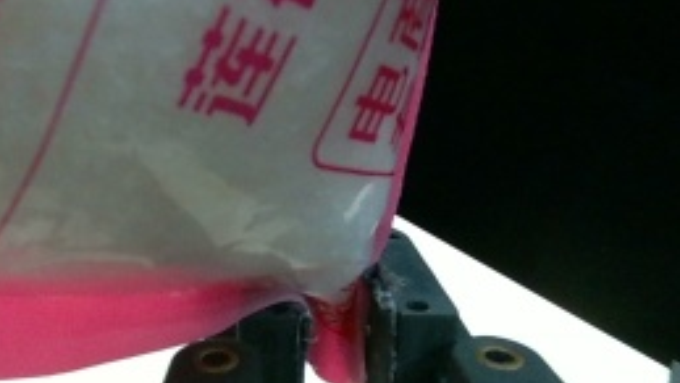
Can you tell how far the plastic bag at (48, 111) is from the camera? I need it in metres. 0.049
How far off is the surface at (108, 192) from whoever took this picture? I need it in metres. 0.057
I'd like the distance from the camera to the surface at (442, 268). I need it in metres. 0.310
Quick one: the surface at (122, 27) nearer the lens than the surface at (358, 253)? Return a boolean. true
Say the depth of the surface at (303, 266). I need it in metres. 0.077
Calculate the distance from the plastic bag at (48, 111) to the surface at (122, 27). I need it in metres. 0.010
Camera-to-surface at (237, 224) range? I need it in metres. 0.068
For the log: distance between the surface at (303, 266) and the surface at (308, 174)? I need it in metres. 0.015
